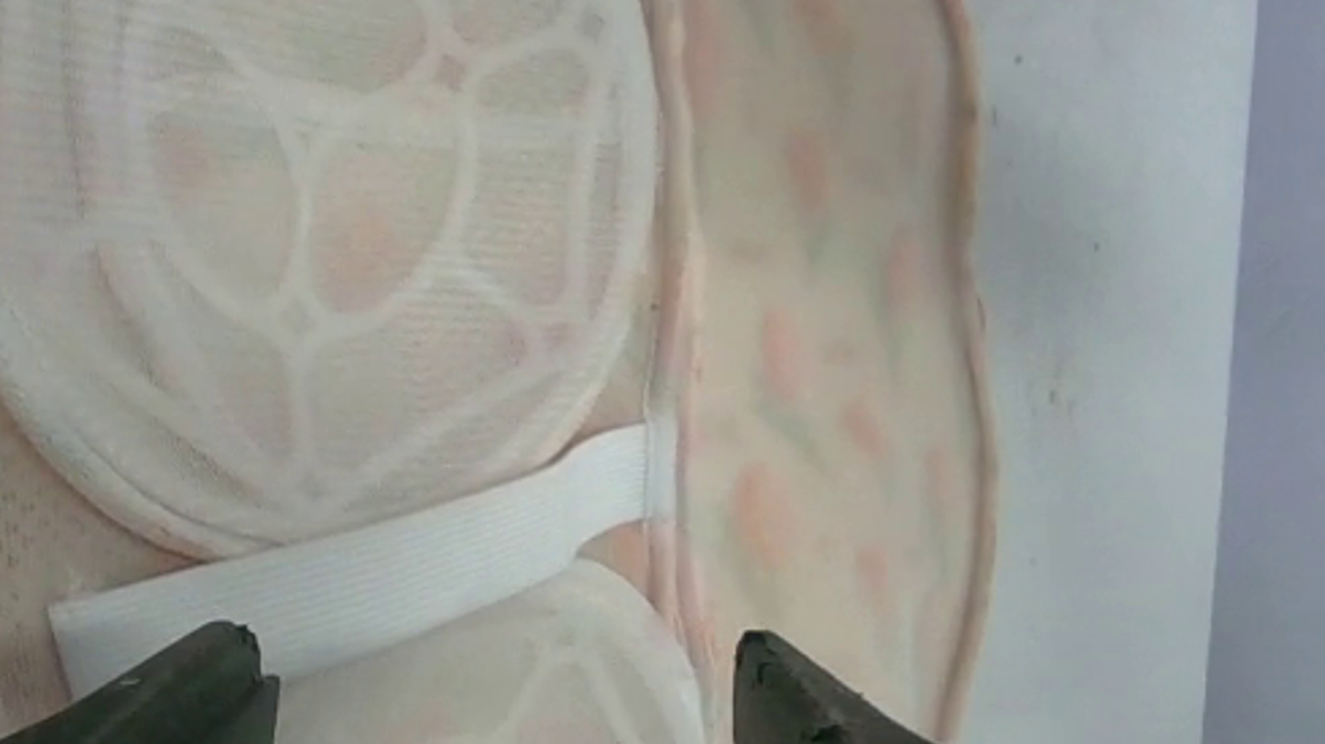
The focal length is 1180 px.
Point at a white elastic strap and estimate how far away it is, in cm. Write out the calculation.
Pixel: (343, 596)
Opposite edges: (352, 531), (387, 646)
Size in the image = sqrt((387 - 352)^2 + (646 - 531)^2) = 120 px
Real size ≈ 2.5 cm
Depth = focal length * real size / size in the image = 1180 * 2.5 / 120 = 24.6 cm
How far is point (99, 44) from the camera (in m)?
0.18
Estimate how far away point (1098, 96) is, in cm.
48.2
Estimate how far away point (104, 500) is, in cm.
19.1
